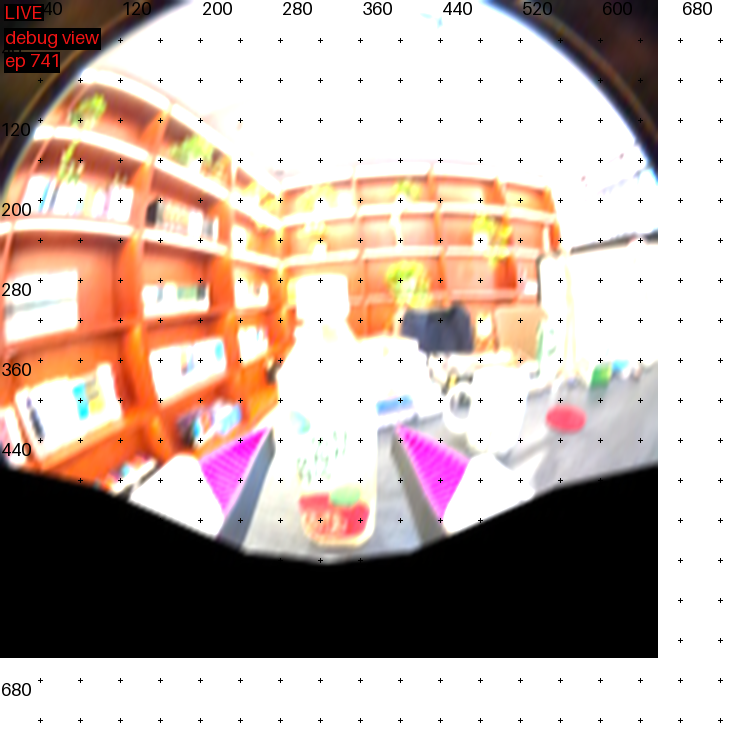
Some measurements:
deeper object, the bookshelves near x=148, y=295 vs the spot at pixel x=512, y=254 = The spot at pixel x=512, y=254
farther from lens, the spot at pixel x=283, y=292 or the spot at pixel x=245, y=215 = The spot at pixel x=283, y=292
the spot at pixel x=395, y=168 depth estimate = 2.20 metres
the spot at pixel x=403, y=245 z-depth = 2.44 metres
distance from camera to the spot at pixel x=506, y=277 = 2.23 metres
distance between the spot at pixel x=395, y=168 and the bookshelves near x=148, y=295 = 2.44 metres
